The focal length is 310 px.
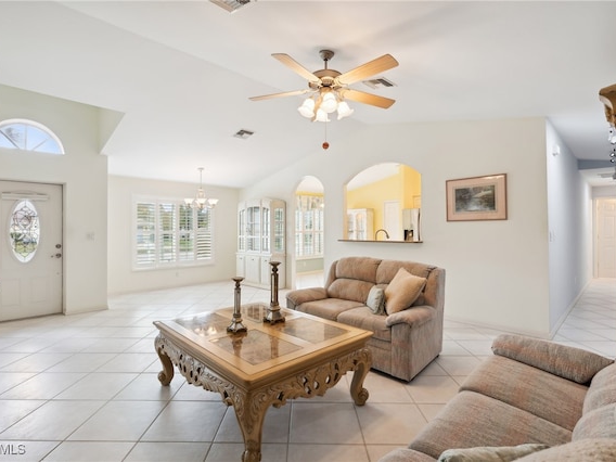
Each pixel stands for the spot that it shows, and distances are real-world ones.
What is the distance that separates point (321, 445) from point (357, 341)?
2.11 feet

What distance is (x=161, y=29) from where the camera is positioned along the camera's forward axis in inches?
101

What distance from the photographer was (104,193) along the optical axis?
4.94 meters

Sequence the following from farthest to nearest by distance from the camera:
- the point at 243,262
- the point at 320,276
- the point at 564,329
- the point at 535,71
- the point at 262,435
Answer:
the point at 320,276 > the point at 243,262 > the point at 564,329 > the point at 535,71 > the point at 262,435

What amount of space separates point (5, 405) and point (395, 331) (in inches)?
118

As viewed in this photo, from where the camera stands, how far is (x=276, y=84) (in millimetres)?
3598

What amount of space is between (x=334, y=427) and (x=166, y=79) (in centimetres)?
380

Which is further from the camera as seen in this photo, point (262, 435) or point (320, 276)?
point (320, 276)

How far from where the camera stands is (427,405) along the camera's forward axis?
230 cm

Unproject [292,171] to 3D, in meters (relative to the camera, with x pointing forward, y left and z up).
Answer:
(6.61, 0.35, 1.27)

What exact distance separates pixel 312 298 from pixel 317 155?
3438 millimetres

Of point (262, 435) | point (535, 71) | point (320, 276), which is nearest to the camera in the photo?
point (262, 435)

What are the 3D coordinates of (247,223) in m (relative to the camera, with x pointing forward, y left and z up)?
(7.37, 1.47, 0.17)

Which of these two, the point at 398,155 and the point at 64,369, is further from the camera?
the point at 398,155

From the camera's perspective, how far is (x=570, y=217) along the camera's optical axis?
5.16 m

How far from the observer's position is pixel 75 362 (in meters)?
2.91

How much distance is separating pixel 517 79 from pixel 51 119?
5.91m

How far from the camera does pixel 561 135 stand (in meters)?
4.43

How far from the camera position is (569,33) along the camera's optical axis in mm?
2172

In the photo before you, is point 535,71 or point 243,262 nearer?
point 535,71

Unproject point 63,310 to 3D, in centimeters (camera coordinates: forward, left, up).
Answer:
(455, 373, -121)

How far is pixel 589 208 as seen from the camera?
7730mm

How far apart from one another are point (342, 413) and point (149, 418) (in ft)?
4.37
